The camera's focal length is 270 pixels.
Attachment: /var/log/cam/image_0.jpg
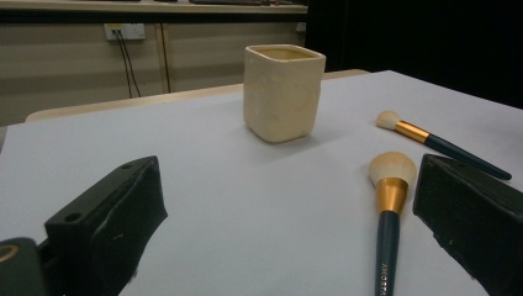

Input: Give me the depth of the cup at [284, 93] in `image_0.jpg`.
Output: 308 mm.
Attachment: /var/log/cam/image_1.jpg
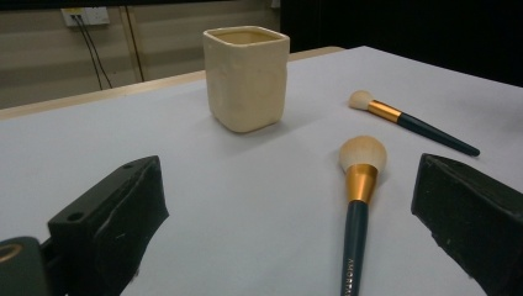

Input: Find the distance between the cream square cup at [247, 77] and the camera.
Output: 286 mm.
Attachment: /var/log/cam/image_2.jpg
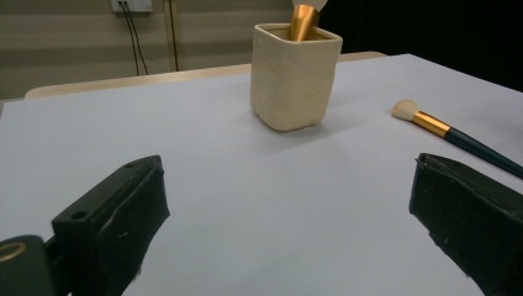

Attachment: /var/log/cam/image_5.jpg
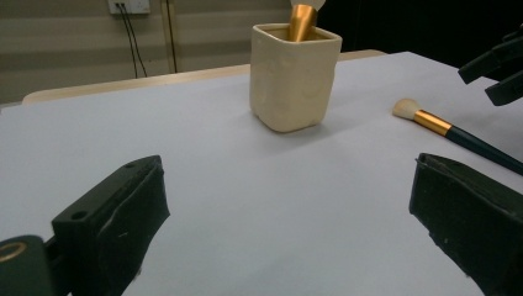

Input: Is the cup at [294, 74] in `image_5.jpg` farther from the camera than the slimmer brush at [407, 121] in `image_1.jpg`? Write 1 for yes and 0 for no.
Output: 0
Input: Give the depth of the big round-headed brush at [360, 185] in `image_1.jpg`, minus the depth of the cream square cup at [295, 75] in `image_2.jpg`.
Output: -46 mm.
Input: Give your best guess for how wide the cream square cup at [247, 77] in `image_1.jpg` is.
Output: 97 mm.
